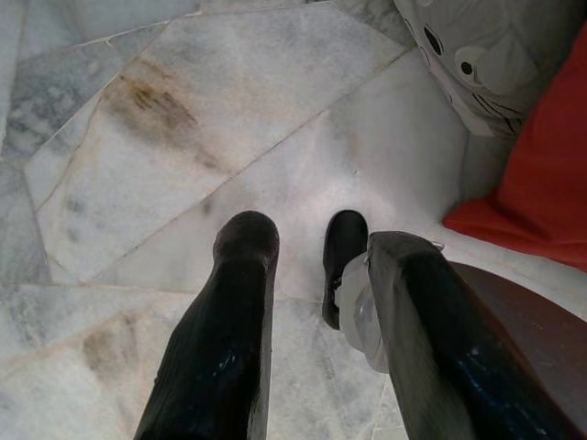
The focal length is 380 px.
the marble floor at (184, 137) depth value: 615 mm
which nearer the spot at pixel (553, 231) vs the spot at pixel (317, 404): the spot at pixel (553, 231)
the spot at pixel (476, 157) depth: 580 mm
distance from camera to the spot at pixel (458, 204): 609 mm
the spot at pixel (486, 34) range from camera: 418 mm
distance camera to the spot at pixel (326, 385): 619 mm
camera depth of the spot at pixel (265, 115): 613 mm
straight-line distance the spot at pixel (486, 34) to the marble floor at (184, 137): 452 mm
